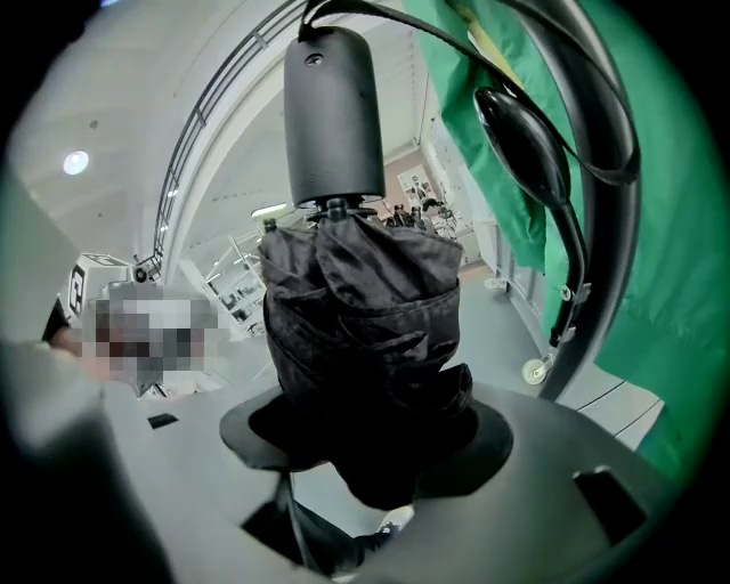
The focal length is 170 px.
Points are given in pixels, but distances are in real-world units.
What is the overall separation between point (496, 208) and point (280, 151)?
3.281 metres

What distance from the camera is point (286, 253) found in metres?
0.069

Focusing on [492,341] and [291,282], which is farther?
[492,341]

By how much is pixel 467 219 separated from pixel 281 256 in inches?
98.66

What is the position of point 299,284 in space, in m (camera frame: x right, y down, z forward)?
(-0.027, -0.002, 0.068)

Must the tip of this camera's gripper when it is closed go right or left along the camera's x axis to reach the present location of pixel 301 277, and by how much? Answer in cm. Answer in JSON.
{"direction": "left", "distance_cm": 1.9}

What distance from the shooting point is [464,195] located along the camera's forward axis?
1662 millimetres

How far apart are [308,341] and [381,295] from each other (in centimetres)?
3.4

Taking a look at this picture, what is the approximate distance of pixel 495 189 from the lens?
20.5cm

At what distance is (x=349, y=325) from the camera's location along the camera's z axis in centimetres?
6.6

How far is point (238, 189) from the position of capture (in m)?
2.323

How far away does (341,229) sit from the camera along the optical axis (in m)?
0.067

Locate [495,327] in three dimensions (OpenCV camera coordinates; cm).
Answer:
(90.7, 27.3, 101.5)

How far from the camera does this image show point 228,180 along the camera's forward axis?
1.877m

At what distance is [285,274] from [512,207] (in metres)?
0.319

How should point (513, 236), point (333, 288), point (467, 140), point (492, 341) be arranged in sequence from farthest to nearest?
point (492, 341)
point (513, 236)
point (467, 140)
point (333, 288)

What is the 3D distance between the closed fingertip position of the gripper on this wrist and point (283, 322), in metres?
0.062

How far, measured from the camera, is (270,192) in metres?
3.346

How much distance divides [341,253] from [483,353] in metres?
1.219

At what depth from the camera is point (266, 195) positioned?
10.903 ft

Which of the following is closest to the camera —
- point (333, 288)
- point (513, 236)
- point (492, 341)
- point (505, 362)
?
point (333, 288)

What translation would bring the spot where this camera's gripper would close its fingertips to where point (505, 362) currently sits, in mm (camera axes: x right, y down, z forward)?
(819, 372, 680)

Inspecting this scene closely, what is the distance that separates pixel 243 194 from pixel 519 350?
4.229 metres

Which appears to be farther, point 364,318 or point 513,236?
point 513,236

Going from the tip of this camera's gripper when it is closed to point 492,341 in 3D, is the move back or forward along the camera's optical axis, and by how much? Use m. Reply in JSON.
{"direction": "forward", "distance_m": 0.844}

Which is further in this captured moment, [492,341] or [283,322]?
[492,341]

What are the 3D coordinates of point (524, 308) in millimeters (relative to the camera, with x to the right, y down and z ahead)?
(1050, 131, 895)
